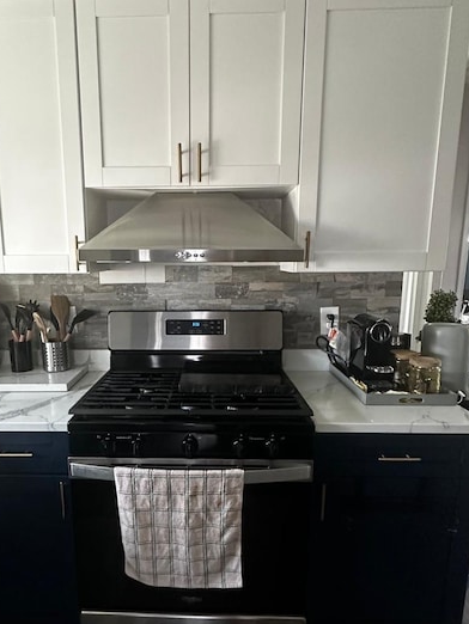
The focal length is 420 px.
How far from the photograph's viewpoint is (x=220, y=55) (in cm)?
158

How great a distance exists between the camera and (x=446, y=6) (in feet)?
5.35

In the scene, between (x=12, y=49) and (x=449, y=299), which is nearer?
(x=12, y=49)

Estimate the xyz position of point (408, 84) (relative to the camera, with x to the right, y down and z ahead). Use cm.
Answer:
(61, -82, 166)

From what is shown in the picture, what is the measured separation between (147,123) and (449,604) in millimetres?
2108

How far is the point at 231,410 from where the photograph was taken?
144 cm

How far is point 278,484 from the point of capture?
1.41 meters

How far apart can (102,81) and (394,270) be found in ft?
4.35

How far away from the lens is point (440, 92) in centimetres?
167

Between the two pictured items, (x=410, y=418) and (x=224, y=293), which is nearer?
(x=410, y=418)

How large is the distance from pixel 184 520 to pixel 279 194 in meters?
1.35

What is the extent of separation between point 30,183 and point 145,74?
59 cm

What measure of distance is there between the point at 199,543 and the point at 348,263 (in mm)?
1163

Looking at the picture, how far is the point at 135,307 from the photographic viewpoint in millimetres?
2014

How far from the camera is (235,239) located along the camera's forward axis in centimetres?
152

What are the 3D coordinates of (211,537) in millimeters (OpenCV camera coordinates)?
(-82, 747, 1357)

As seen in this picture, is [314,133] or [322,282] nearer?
[314,133]

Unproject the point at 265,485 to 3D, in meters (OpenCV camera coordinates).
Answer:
(0.10, 0.59, 1.41)

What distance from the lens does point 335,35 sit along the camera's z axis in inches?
63.3

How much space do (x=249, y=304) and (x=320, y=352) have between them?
16.3 inches

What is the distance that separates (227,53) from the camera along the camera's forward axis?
1586 millimetres
